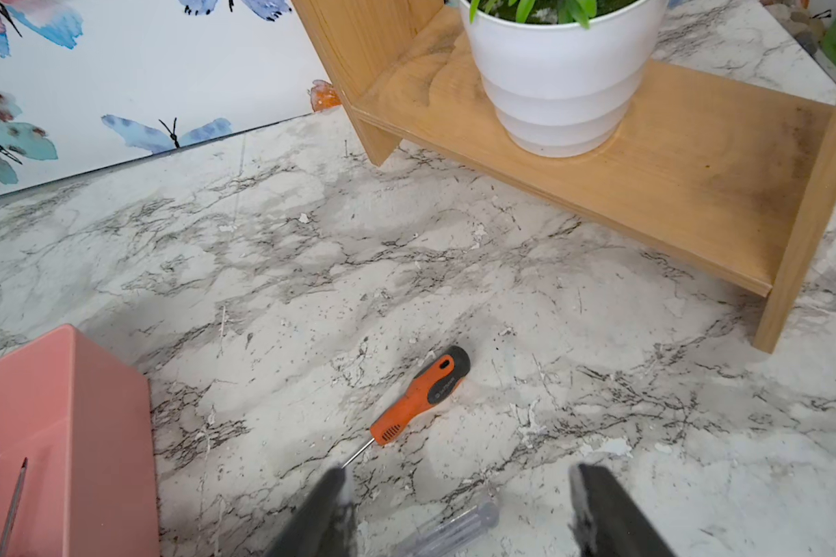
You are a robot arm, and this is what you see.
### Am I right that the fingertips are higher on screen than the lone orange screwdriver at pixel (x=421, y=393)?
No.

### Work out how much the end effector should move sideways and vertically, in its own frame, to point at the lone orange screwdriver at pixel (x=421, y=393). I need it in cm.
Move the gripper 2.3 centimeters left and 14.6 centimeters down.

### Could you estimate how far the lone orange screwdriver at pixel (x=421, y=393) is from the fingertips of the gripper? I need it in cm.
It measures 23.2 centimeters.

